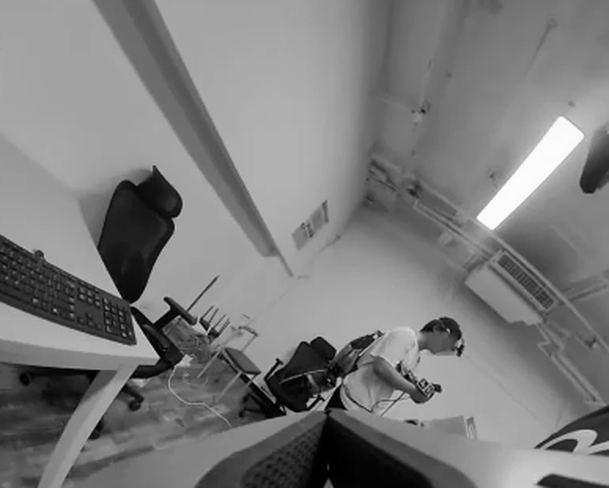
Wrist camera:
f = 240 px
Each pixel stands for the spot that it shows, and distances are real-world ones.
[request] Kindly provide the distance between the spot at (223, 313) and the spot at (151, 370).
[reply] 5.0 feet
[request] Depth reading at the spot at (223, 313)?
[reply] 7.8 feet
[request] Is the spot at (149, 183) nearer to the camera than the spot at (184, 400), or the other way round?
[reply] the spot at (149, 183)
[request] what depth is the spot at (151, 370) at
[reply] 2.9 feet
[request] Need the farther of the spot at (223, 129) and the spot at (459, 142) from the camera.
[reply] the spot at (459, 142)
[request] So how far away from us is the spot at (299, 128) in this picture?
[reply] 5.5 feet
